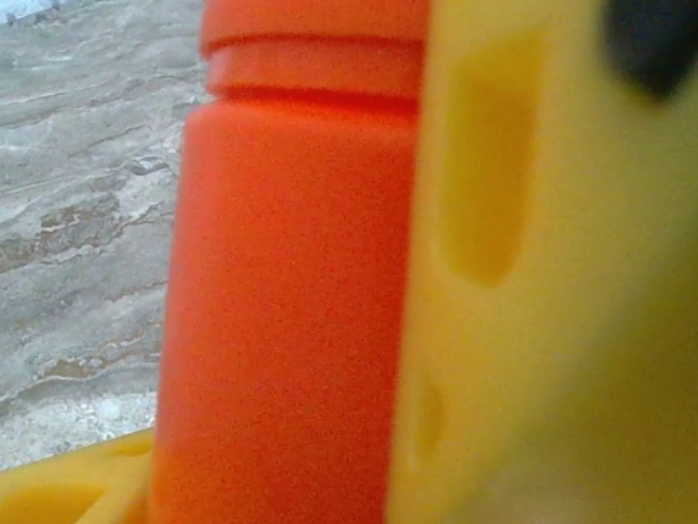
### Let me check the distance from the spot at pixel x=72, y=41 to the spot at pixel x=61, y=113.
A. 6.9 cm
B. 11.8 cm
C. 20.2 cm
B

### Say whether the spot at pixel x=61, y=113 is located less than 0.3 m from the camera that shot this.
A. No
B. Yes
A

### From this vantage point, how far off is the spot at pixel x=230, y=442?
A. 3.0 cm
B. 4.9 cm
B

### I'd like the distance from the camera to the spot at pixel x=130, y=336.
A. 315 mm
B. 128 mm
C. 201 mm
A

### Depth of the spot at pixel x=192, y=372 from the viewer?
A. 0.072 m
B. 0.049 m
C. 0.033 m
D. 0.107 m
B

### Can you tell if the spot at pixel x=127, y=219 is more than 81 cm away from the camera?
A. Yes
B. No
B

